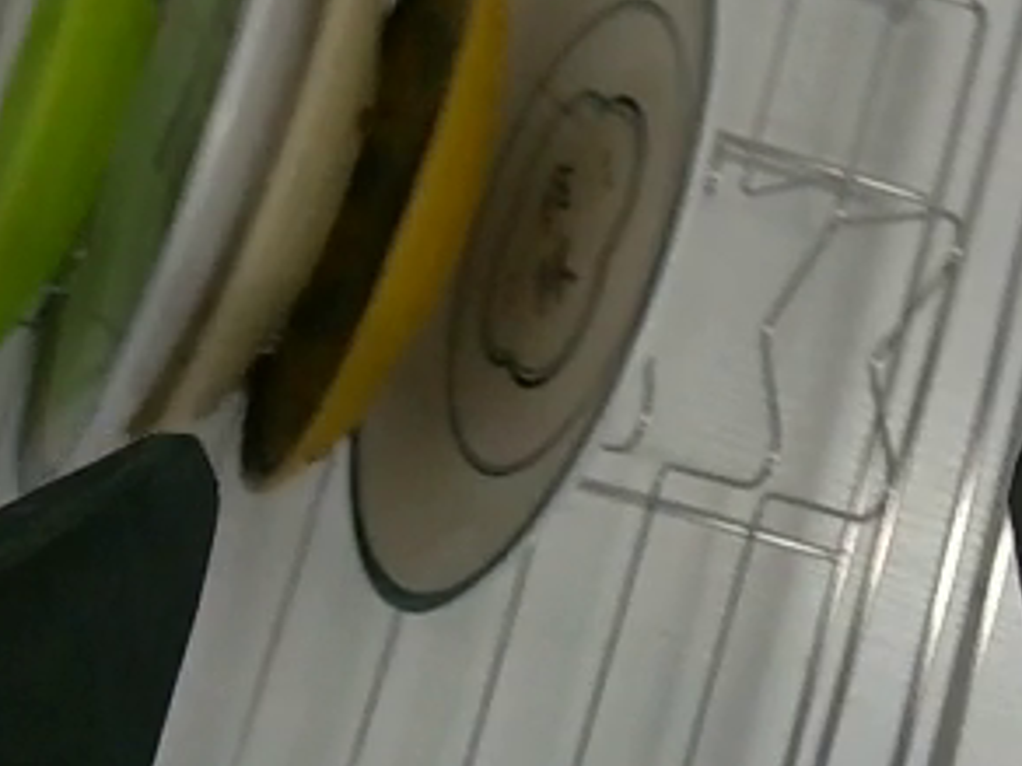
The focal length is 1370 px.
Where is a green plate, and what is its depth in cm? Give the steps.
Position in the image: (54, 103)
Opposite edges: (2, 93), (117, 134)
Size in the image = √((117 − 2)² + (134 − 93)²) = 122 px
Real size ≈ 2.4 cm
Depth = focal length × real size / size in the image = 1370 × 2.4 / 122 = 27.0 cm
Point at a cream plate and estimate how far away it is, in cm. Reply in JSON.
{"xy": [316, 155], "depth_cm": 27.0}
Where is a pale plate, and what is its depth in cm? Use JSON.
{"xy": [211, 120], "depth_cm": 24.6}
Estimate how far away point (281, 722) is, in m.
0.388
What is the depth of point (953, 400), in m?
0.420
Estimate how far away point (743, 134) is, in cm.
42.2
